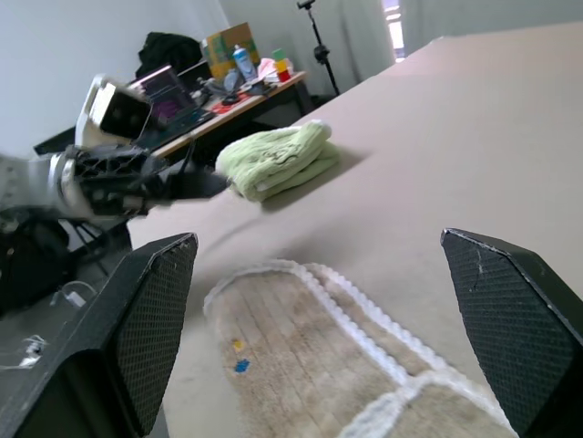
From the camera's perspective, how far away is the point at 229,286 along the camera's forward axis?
1.157ft

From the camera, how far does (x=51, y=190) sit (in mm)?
307

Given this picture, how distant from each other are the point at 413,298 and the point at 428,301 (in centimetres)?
1.1

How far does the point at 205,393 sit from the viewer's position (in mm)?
260

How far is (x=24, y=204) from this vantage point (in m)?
0.312

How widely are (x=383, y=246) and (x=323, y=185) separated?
0.167 meters

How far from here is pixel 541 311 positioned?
0.063 metres

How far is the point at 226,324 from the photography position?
30.9 cm

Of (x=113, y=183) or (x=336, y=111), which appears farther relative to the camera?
(x=336, y=111)

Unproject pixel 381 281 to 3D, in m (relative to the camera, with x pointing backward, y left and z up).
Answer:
(-0.281, -0.073, -0.048)

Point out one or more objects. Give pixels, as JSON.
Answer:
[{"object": "cluttered desk", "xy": [219, 87]}]

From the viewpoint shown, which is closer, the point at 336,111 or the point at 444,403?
the point at 444,403

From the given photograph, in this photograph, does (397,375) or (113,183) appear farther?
(113,183)

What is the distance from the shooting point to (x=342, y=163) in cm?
49.4

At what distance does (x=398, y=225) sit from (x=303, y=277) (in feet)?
0.328

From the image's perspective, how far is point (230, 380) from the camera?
26.0cm

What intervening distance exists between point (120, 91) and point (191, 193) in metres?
0.105

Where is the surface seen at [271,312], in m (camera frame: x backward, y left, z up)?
(-0.297, 0.013, -0.077)
